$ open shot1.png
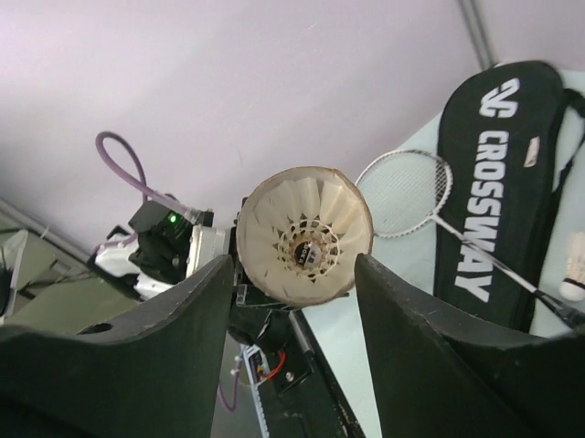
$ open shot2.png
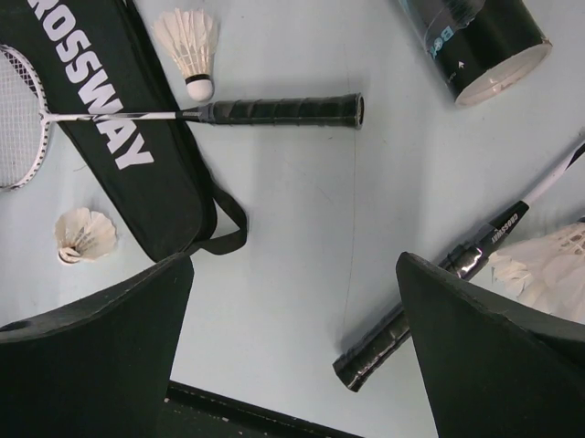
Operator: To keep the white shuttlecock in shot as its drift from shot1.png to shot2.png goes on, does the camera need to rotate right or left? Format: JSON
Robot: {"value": "left"}
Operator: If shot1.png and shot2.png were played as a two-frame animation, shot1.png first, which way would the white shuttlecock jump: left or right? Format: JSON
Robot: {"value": "left"}
